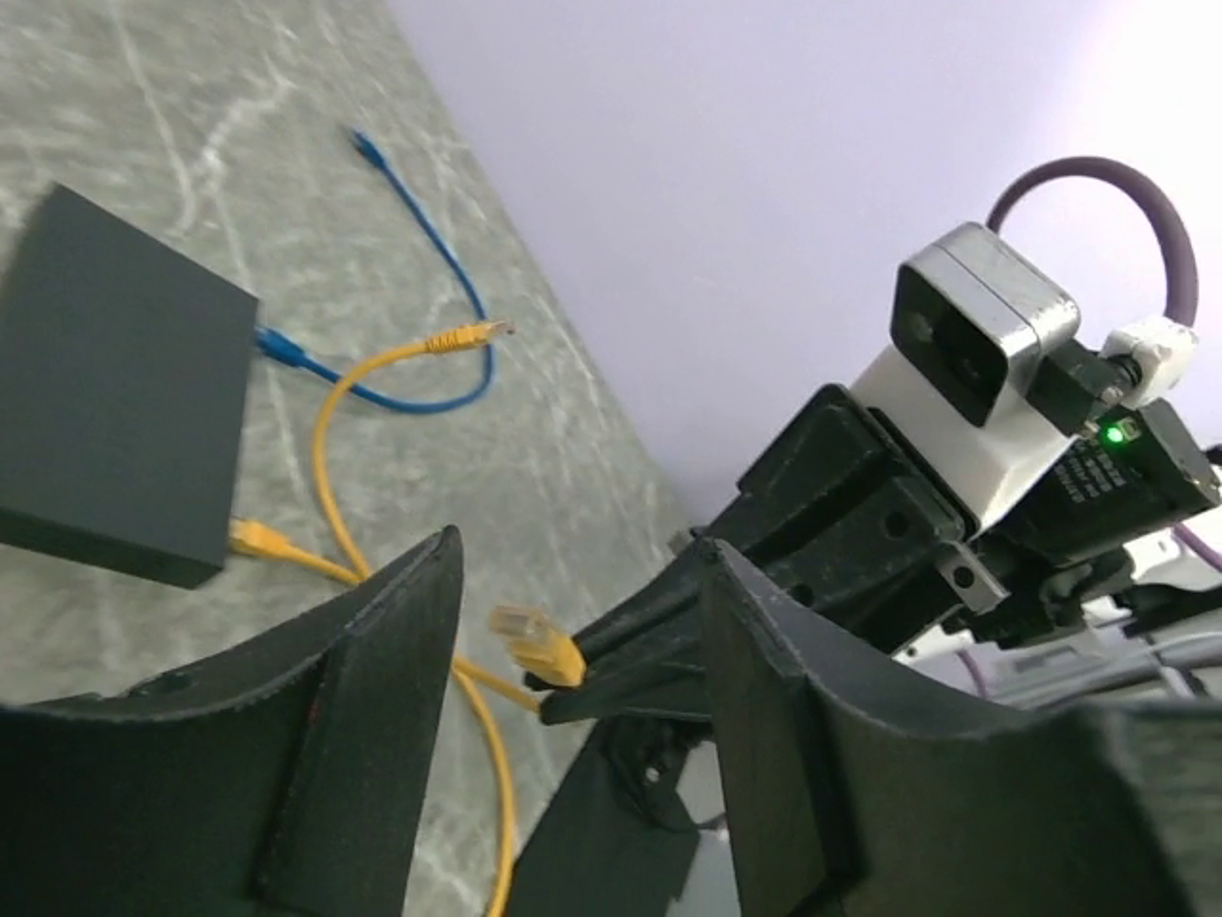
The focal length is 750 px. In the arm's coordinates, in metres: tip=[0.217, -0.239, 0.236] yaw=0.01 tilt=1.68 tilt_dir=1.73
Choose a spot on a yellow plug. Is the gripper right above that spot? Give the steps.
Yellow plug: at (541, 648)
Spot straight below the gripper: (44, 839)
Error right in the image ≈ 0.027 m
Error up in the image ≈ 0.008 m
Image right, in the arm's axes = (cos(yaw), sin(yaw)) = (cos(0.01), sin(0.01)) = (1.000, 0.010)
Image up, in the arm's axes = (-sin(yaw), cos(yaw)) = (-0.010, 1.000)
Move = error right * image right + error up * image up = 0.027 * (1.000, 0.010) + 0.008 * (-0.010, 1.000) = (0.027, 0.008) m
Goal = tip + move = (0.217, -0.239) + (0.027, 0.008) = (0.244, -0.231) m
Distance to move = sqrt(0.027^2 + 0.008^2) = 0.028 m
Lined up (within 0.02 m)? 0.028 >= 0.02, so no
